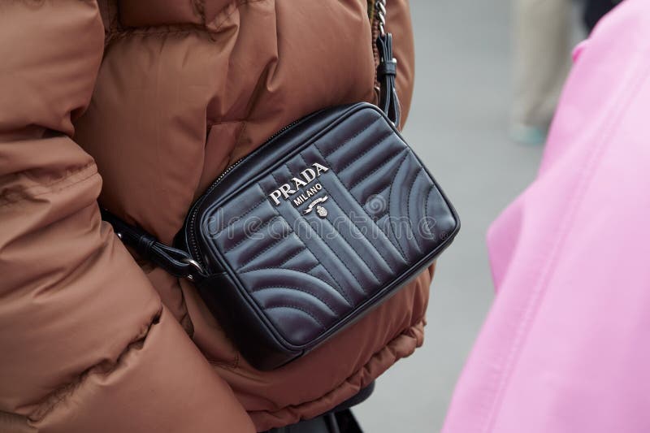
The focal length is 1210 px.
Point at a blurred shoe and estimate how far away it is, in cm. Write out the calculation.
Location: (528, 134)
Edges: (510, 132), (545, 136)
Size in pixels = sqrt((545 - 510)^2 + (136 - 132)^2) = 35 px
Real size ≈ 13.0 cm
Depth = focal length * real size / size in pixels = 1210 * 13.0 / 35 = 449.4 cm
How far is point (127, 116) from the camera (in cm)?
190.2
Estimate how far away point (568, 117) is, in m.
1.437
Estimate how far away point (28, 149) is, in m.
1.750
